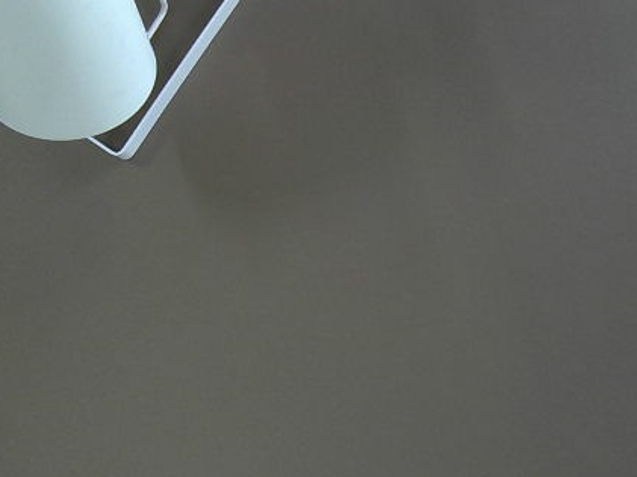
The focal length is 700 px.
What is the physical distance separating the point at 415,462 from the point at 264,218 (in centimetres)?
15.4

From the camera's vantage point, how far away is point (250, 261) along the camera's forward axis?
1.276 ft

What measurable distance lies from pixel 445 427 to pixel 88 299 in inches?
8.18

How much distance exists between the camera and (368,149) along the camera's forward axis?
0.386 m

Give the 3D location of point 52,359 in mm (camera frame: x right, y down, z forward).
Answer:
(-147, 67, 396)

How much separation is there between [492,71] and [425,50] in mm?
38

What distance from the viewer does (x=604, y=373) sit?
1.205ft

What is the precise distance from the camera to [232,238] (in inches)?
15.37

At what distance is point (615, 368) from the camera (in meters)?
0.367

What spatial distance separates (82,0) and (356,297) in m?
0.200

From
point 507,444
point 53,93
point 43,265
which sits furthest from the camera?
point 43,265

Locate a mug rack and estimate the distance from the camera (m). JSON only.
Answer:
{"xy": [130, 146], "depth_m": 0.397}

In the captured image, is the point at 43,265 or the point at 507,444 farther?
the point at 43,265

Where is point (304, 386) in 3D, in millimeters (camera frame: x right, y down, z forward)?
(-7, 80, 382)

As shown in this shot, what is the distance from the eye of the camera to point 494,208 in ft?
1.240

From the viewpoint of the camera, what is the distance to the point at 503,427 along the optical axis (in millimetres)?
371

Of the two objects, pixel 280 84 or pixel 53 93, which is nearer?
pixel 53 93

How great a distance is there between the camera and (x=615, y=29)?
0.377 meters
